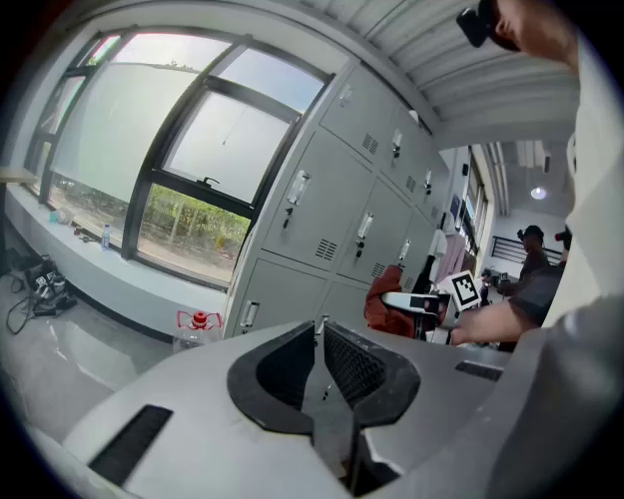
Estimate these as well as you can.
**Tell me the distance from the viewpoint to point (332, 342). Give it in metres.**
0.092

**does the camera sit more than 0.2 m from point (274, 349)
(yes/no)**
No

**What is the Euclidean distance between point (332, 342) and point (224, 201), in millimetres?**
1129

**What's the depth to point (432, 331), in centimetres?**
19.8

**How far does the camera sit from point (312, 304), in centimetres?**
54.0

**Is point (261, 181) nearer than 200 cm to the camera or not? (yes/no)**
Yes

